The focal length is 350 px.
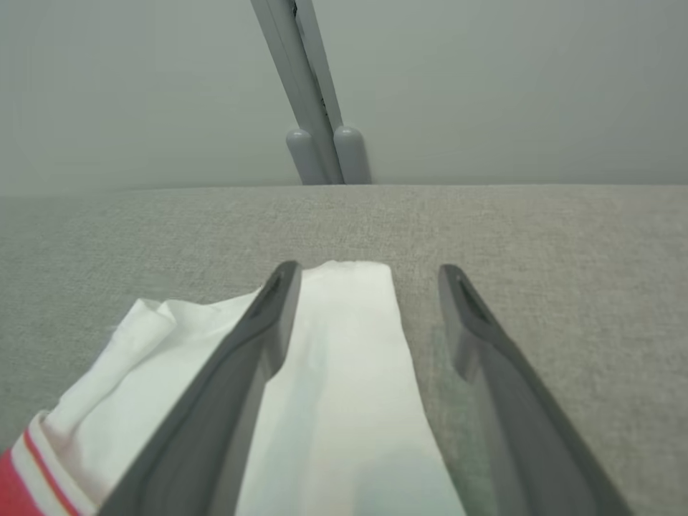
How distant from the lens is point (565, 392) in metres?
0.12

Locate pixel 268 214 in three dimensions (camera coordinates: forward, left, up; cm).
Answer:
(22.7, 4.8, 2.8)

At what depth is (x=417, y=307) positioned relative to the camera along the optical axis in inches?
6.09

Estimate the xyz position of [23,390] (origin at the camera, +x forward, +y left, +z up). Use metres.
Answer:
(0.167, 0.148, -0.061)

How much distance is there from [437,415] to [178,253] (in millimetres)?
170

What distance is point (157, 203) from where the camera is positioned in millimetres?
262

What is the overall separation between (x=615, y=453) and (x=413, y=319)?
0.272ft

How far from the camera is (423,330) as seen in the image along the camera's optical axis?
0.15 m

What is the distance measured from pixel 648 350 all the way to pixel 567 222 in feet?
0.25

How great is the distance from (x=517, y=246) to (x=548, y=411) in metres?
0.13

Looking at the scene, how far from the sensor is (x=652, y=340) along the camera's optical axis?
0.409 ft

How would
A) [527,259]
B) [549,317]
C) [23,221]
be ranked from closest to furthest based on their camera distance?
[549,317]
[527,259]
[23,221]

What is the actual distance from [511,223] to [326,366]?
0.406 feet

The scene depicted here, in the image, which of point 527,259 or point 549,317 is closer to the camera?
point 549,317

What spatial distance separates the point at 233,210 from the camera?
0.776 ft

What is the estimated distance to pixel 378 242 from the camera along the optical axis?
0.19m

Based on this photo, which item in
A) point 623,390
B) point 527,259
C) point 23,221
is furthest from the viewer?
point 23,221

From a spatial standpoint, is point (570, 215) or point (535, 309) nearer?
point (535, 309)

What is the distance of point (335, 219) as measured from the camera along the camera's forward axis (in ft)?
0.69

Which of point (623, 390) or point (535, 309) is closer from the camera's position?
point (623, 390)

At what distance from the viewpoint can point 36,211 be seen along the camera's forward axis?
0.963 ft

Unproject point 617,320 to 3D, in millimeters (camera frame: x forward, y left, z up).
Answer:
(133, -112, -26)

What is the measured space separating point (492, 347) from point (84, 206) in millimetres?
318
